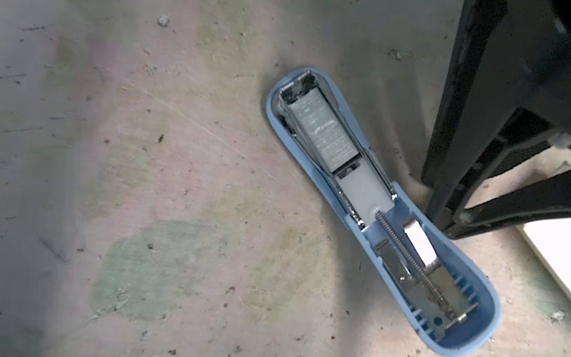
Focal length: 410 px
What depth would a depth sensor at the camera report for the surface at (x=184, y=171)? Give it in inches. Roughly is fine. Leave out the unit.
7
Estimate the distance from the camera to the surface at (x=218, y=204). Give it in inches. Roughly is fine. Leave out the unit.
6
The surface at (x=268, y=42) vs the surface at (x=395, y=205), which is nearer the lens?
surface at (x=395, y=205)
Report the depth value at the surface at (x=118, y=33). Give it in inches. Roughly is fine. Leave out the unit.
7
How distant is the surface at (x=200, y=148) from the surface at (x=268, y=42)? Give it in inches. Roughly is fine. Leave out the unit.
2
